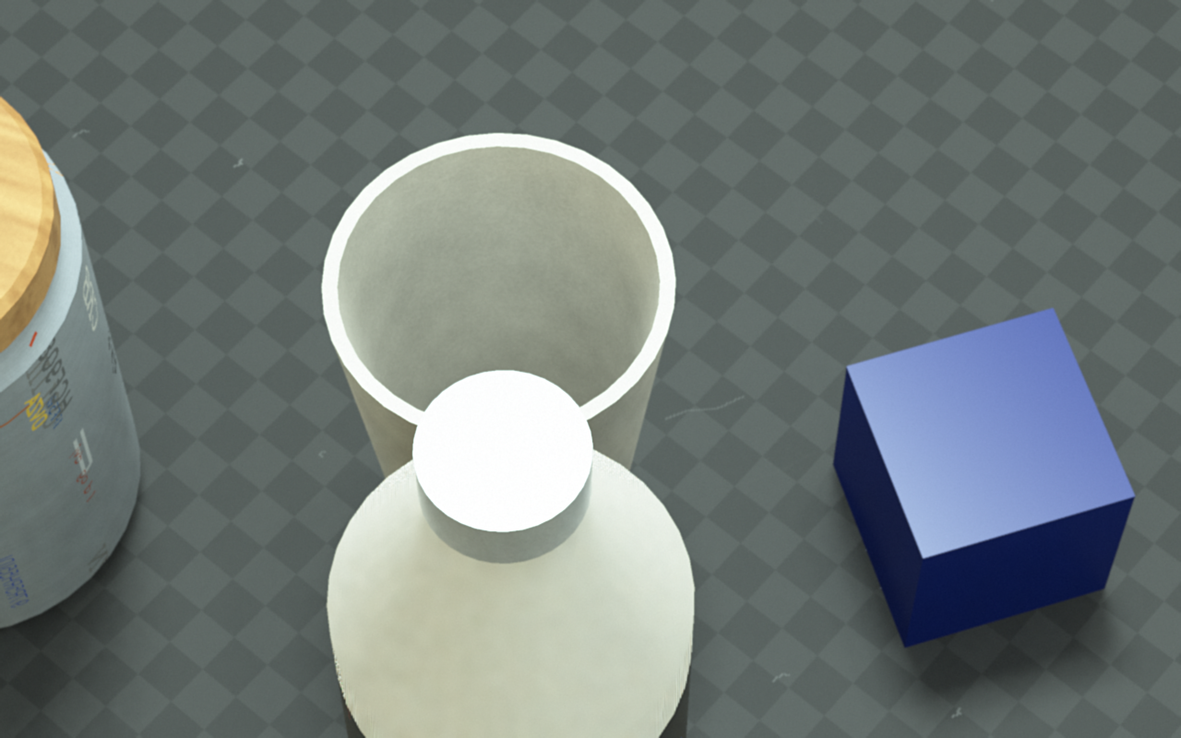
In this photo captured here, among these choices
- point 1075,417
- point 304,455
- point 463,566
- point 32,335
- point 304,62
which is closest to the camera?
point 463,566

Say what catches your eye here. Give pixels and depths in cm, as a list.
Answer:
- cube (980, 477): 72.4 cm
- bottle (511, 582): 57.4 cm

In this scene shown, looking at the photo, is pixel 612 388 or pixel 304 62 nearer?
pixel 612 388

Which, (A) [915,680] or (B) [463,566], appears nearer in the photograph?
(B) [463,566]

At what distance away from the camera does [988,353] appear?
2.423 ft

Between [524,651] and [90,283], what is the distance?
0.163 metres

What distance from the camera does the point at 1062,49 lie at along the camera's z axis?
32.85 inches

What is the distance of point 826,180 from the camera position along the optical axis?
0.817 m

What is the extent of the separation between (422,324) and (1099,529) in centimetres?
15.6

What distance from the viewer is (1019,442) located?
0.728 metres

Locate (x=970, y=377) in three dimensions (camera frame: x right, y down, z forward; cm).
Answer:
(8.4, 0.2, 73.6)

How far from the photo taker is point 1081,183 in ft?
2.678

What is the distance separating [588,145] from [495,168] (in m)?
0.116

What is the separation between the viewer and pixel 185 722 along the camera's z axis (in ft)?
2.462

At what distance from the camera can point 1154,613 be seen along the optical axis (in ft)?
2.502

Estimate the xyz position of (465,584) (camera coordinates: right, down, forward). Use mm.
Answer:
(-22, 37, 576)

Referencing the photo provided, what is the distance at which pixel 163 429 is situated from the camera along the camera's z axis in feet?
2.575

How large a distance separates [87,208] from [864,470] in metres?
0.204
